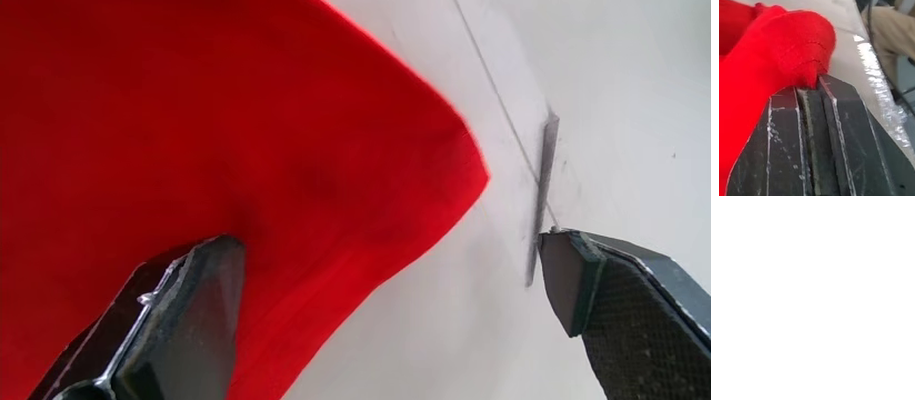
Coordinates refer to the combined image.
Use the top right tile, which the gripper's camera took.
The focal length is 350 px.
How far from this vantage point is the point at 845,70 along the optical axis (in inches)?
15.93

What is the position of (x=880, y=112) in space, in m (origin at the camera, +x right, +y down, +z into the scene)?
(0.064, 0.015, 0.365)

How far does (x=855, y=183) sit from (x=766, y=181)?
15mm

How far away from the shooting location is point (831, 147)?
2.68 inches

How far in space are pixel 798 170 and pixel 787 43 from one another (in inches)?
1.94

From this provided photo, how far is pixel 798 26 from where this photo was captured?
0.343ft

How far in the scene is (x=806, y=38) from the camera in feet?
0.334

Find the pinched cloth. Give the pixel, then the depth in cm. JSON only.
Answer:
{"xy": [788, 46], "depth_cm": 10.0}

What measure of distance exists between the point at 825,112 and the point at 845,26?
1.409ft

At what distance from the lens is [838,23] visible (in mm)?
488

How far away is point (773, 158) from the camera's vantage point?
6.2cm

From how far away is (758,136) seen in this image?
0.067 metres

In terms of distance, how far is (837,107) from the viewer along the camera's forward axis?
7.4 centimetres

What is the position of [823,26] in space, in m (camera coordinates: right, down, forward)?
(0.002, -0.022, 0.109)
